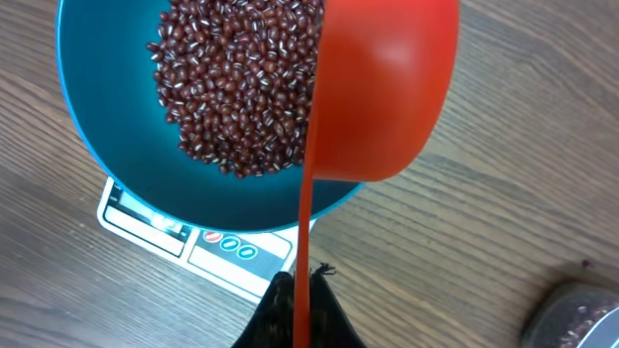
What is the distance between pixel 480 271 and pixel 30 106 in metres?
0.384

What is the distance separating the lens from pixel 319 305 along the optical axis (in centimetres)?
7.1

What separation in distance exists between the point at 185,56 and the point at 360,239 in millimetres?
183

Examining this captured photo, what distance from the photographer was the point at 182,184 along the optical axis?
6.99 inches

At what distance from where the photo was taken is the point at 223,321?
0.271m

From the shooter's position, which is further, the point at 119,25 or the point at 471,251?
the point at 471,251

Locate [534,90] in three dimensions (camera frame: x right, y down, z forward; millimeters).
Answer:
(170, -63, 242)

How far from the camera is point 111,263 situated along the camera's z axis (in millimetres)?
266

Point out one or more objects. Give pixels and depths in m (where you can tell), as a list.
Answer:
- beans [240, 84]: 0.189 m
- bowl [122, 144]: 0.165 m
- red scoop [383, 84]

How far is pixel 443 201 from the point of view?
25.4 cm

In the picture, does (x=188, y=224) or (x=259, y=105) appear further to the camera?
(x=259, y=105)

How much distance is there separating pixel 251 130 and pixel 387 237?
0.140 metres

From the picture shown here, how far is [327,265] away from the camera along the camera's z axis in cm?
26.3

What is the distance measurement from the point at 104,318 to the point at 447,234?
0.972 feet

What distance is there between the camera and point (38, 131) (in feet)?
0.831

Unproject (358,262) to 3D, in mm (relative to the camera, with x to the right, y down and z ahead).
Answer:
(40, 72, 262)

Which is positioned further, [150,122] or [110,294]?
[110,294]

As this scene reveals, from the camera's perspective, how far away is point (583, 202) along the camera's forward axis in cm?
25.2
